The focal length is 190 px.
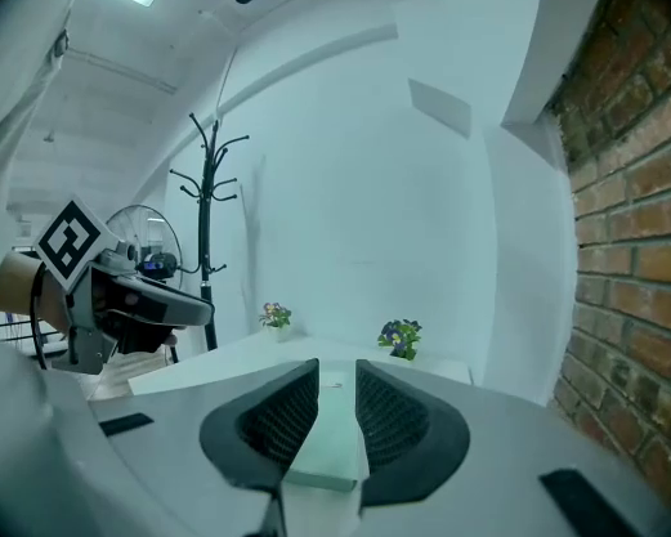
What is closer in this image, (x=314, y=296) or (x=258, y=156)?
(x=314, y=296)

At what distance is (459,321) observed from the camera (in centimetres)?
52.5

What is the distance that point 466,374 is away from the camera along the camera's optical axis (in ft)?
1.443

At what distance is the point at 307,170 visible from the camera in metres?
0.772

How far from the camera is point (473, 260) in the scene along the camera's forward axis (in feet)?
1.662

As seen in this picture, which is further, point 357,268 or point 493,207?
point 357,268

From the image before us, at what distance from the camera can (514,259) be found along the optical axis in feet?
1.130

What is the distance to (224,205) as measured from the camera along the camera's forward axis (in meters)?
1.043

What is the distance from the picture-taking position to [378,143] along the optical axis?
0.629 m

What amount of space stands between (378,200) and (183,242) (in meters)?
1.570

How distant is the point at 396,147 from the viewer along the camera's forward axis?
0.601 metres

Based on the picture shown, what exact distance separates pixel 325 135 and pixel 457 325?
2.860ft

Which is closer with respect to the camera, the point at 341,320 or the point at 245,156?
the point at 341,320

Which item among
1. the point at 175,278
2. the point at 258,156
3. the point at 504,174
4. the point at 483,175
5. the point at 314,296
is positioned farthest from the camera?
the point at 175,278

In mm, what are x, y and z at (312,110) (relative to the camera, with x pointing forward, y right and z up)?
(753, -111, 737)

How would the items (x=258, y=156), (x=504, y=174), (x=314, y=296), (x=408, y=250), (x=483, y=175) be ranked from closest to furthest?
1. (x=504, y=174)
2. (x=483, y=175)
3. (x=408, y=250)
4. (x=314, y=296)
5. (x=258, y=156)

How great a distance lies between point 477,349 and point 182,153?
251.6 centimetres

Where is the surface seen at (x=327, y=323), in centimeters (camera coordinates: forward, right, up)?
(74.1, -3.1, -21.6)

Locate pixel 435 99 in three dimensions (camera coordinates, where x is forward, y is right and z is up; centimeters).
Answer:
(43.7, 30.3, 51.4)

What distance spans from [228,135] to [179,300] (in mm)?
1389

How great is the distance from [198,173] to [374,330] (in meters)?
1.634

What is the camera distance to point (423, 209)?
0.575m

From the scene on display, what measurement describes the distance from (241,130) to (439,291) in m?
1.365
